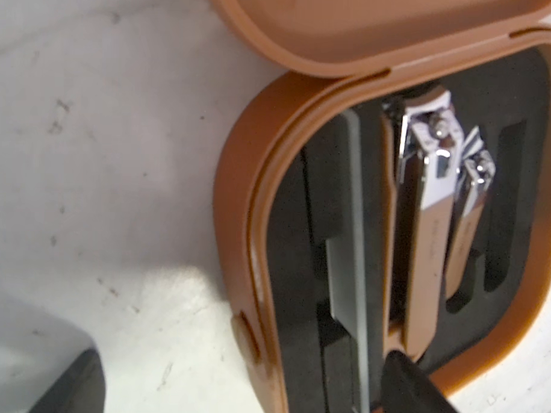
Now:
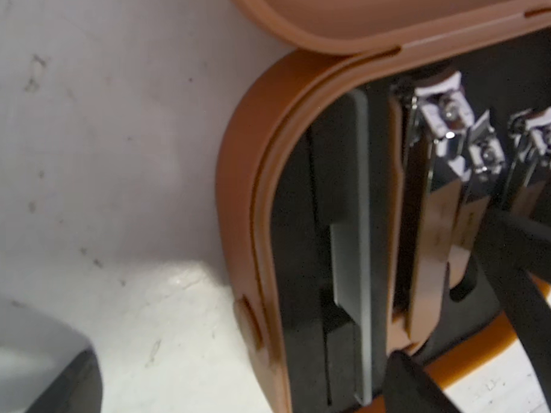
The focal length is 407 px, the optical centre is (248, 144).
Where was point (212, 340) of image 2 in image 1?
[220, 362]
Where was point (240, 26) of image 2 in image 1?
[248, 66]
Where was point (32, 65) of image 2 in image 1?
[55, 110]
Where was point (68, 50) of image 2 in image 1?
[89, 95]
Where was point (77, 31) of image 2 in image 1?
[97, 76]
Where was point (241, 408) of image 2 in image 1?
out of view
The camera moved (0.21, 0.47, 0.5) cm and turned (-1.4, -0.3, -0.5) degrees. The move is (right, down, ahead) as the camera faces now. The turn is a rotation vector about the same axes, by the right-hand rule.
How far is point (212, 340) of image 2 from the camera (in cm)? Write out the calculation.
In image 1: (220, 362)
Lens distortion: small, but non-square pixels can throw off triangulation
Depth by eye ≈ 10.9 cm
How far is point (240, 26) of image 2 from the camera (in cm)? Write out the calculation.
In image 1: (248, 66)
Lens distortion: small, but non-square pixels can throw off triangulation
Depth by eye ≈ 8.4 cm
